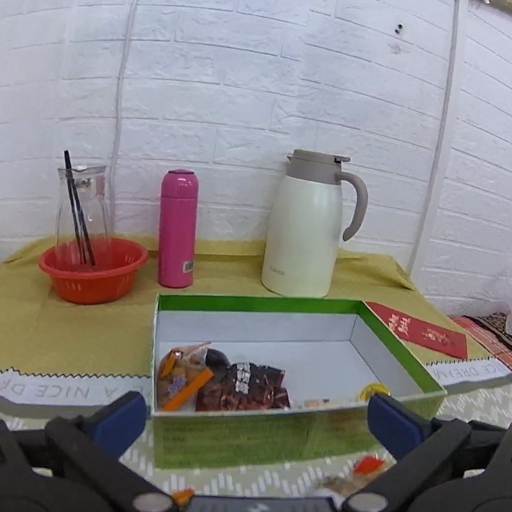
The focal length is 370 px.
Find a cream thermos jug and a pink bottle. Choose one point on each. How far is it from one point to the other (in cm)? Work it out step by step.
Cream thermos jug: pixel (307, 226), depth ≈ 60.7 cm
Pink bottle: pixel (178, 229), depth ≈ 58.7 cm
Offset across the image ≈ 21.5 cm
Depth offset = 60.7 - 58.7 = 2.0 cm
Distance = √(offset across the image² + depth offset²) = √(21.5² + 2.0²) = 21.6 cm
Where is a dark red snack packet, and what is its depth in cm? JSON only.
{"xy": [245, 389], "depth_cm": 37.9}
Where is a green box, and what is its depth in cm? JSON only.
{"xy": [398, 359], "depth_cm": 41.5}
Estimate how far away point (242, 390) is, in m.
0.378
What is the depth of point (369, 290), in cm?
74.2
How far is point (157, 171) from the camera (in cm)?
61.6
